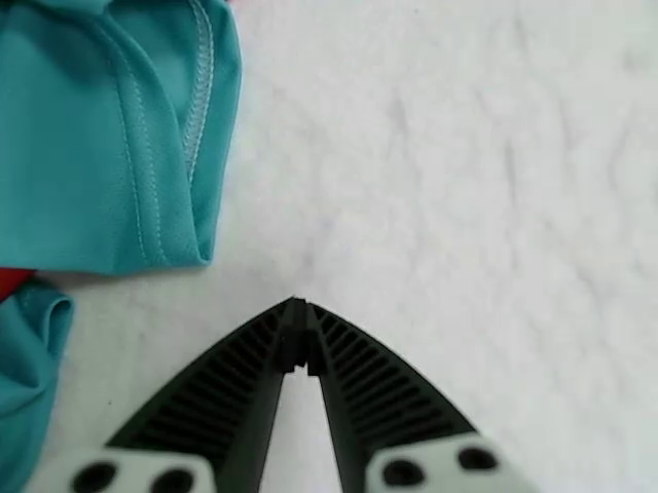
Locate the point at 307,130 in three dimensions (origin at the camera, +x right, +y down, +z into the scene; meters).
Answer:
(-0.007, -0.038, 0.153)

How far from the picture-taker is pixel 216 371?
0.100 meters

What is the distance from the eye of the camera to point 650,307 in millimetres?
140

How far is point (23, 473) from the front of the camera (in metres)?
0.135

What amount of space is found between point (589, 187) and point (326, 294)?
0.290ft

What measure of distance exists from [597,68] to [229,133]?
0.120 metres

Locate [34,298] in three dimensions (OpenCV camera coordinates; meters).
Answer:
(-0.090, 0.016, 0.143)

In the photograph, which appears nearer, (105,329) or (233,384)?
(233,384)

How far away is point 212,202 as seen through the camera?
0.479ft

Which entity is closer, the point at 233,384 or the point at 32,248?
the point at 233,384

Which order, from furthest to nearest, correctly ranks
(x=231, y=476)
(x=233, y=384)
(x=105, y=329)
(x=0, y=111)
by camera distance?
(x=105, y=329), (x=0, y=111), (x=233, y=384), (x=231, y=476)

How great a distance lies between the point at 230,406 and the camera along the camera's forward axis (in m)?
0.089

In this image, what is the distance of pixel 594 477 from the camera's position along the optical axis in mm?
136

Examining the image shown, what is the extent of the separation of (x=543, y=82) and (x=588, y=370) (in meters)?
0.091

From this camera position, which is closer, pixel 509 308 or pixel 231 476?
pixel 231 476

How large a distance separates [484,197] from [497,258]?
1.9cm

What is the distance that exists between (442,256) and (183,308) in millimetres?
84

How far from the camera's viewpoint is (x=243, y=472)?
3.17 inches

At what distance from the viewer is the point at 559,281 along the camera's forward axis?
0.143 m

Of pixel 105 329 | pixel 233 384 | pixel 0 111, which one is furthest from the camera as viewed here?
pixel 105 329

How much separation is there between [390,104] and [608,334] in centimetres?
9.8

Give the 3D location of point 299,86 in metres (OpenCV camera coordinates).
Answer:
(-0.009, -0.053, 0.155)

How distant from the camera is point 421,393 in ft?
0.299
